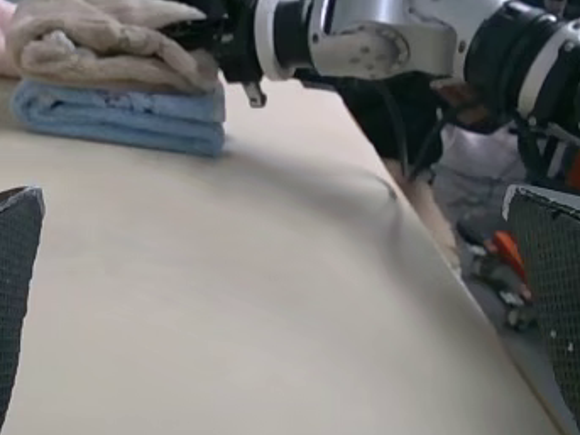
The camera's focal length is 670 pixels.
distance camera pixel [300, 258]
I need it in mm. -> 367 millimetres
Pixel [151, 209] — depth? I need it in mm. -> 383 millimetres
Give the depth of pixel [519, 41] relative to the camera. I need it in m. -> 0.377 metres
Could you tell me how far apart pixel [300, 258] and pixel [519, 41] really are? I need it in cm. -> 17.1 centimetres
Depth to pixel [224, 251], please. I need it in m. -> 0.354 metres
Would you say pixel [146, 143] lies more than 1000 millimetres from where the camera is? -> nope
